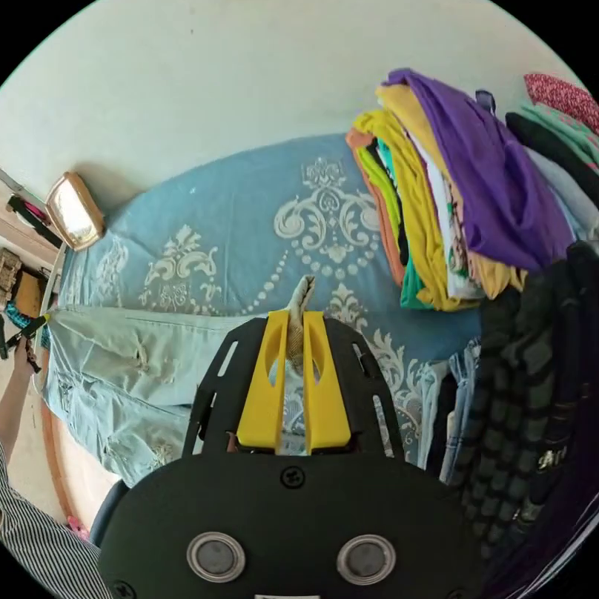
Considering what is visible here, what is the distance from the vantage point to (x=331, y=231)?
386 mm

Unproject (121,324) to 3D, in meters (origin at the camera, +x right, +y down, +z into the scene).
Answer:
(-0.470, 0.055, 0.426)

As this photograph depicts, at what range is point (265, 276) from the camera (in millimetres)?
384

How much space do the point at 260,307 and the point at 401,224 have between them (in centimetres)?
27.0

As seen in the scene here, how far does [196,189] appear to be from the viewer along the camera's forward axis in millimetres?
526

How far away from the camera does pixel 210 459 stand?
1.69 inches

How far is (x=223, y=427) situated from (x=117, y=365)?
21.46 inches

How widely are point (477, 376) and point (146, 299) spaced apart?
642 millimetres

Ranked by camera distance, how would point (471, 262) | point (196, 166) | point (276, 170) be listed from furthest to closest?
point (196, 166)
point (276, 170)
point (471, 262)

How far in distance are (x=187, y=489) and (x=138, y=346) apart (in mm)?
506

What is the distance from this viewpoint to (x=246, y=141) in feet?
1.698

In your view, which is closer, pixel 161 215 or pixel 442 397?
pixel 442 397

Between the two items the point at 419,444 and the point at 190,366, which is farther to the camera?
the point at 190,366

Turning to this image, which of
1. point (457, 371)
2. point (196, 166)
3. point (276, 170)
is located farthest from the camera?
point (196, 166)

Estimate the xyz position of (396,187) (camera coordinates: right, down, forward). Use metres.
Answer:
(0.158, -0.185, 0.296)

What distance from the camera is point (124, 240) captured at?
55.9 cm

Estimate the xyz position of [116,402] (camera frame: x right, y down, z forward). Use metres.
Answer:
(-0.461, 0.246, 0.354)

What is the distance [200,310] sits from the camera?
39.1 centimetres

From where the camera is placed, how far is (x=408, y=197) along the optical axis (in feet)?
0.725

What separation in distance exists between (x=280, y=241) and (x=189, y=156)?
510mm

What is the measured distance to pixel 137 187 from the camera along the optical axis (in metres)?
0.623

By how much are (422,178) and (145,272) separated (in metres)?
0.632

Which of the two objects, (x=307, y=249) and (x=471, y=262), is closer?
(x=471, y=262)
